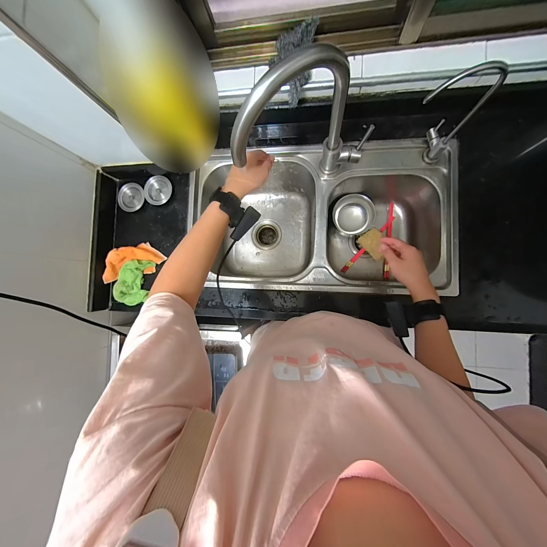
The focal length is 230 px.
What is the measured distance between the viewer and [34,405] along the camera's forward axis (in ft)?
1.994

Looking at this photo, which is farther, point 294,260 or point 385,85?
point 294,260

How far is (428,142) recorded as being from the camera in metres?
0.571

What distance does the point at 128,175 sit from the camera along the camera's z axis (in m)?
0.734

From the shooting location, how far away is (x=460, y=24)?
463 mm

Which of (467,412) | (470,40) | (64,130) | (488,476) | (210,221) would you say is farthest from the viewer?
(64,130)

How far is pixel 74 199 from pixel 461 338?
1.810 m

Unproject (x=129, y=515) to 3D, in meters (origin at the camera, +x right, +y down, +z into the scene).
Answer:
(-0.083, 0.139, 0.135)

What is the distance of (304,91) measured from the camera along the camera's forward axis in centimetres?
55.8

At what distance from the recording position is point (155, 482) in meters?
0.152

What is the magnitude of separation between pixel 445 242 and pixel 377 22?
0.521 meters

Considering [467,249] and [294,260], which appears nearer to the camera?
[467,249]

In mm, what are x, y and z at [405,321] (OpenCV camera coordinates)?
(249, 91, 440)

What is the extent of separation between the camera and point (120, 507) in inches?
5.46

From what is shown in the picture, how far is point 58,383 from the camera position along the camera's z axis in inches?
26.37

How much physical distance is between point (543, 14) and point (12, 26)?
884 millimetres

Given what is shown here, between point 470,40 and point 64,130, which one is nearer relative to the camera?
point 470,40

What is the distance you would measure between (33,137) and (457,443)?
0.867 metres

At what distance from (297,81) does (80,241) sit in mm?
746

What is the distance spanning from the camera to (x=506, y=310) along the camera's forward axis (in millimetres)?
550

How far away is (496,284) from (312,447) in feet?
2.074

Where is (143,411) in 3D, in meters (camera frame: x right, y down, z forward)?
(-0.108, 0.115, 0.195)

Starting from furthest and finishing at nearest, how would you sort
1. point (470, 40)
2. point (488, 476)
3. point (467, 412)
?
point (470, 40), point (467, 412), point (488, 476)
